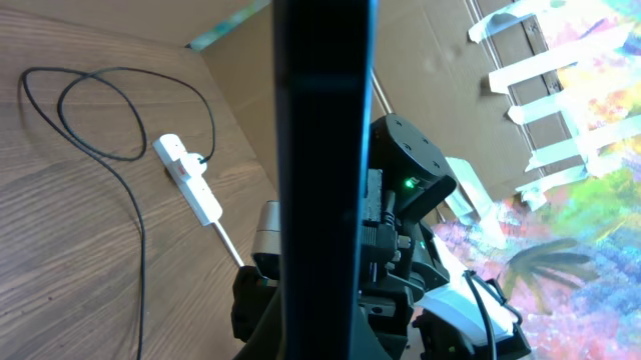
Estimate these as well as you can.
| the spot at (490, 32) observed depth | 849 mm |
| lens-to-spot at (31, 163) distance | 437 mm |
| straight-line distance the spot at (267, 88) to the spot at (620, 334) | 1338 mm |
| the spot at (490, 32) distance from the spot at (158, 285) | 962 mm |
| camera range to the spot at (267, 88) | 1002 mm |
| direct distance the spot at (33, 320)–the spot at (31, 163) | 206 mm |
